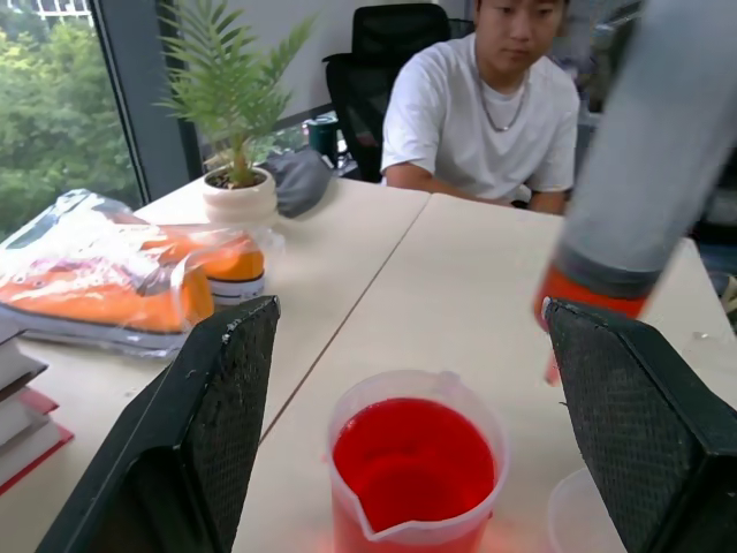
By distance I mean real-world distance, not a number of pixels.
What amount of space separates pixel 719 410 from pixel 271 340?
78mm

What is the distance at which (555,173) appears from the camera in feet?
3.496

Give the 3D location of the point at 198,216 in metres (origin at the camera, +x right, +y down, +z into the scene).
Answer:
(-0.223, -0.085, 0.601)

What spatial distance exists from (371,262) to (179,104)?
0.271 metres

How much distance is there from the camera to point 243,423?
7.7 cm

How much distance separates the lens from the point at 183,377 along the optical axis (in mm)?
67

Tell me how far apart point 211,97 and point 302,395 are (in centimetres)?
31.7

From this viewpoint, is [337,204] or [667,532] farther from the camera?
[337,204]

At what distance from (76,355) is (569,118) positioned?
3.424ft

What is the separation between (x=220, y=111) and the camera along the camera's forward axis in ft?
1.564

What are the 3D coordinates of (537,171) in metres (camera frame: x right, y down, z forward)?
(0.405, -0.259, 1.073)

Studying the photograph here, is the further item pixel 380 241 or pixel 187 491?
pixel 380 241

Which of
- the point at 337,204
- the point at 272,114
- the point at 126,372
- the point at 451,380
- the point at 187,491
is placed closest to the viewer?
the point at 187,491

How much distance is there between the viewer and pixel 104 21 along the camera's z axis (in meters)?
0.920

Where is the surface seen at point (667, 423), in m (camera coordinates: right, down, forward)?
(0.042, 0.020, 0.062)

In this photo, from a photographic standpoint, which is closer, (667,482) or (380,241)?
(667,482)

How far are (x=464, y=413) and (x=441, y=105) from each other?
81.9 centimetres

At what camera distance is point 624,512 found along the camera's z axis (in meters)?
0.071

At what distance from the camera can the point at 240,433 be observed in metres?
0.075

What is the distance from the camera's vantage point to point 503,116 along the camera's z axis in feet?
3.180

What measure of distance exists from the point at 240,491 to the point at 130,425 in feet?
0.076

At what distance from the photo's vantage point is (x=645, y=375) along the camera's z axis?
0.067 metres

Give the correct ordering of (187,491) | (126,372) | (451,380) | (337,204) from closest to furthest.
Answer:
(187,491), (451,380), (126,372), (337,204)
